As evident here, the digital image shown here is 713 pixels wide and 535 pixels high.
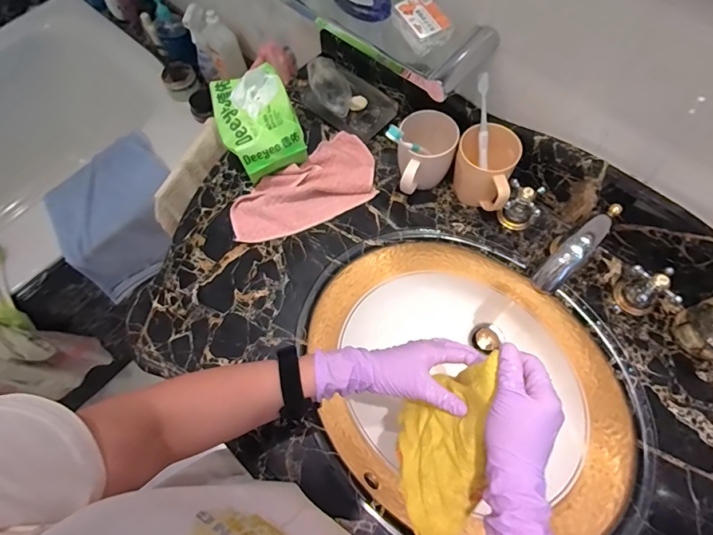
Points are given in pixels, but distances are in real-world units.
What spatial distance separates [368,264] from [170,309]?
31.1cm

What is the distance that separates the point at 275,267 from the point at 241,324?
9.8 centimetres

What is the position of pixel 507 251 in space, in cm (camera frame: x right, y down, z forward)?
(23.0, -2.4, 61.2)

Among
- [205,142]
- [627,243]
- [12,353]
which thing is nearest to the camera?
[627,243]

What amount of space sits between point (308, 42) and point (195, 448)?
91.1cm

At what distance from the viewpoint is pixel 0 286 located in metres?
0.926

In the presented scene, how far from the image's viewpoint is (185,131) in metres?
1.091

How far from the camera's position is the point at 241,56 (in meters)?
0.990

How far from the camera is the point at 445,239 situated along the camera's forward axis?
63.1 centimetres

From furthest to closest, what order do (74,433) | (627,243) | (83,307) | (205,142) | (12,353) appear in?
(83,307) → (12,353) → (205,142) → (627,243) → (74,433)

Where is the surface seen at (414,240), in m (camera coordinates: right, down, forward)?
(0.093, -0.043, 0.640)

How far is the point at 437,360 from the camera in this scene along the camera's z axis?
0.448 m

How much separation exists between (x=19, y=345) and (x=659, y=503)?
3.998 feet

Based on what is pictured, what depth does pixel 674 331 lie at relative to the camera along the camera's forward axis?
54.6cm

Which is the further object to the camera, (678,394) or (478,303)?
(478,303)

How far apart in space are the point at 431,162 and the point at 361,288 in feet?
0.769

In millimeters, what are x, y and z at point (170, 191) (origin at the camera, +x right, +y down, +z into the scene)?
(-341, -140, 738)

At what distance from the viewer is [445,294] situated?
2.394 feet

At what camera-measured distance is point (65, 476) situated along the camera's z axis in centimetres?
25.1

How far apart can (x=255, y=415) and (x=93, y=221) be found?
0.833 metres

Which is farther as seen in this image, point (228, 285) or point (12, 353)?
point (12, 353)

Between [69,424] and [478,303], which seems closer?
[69,424]

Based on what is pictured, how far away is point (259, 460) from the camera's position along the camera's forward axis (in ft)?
1.676
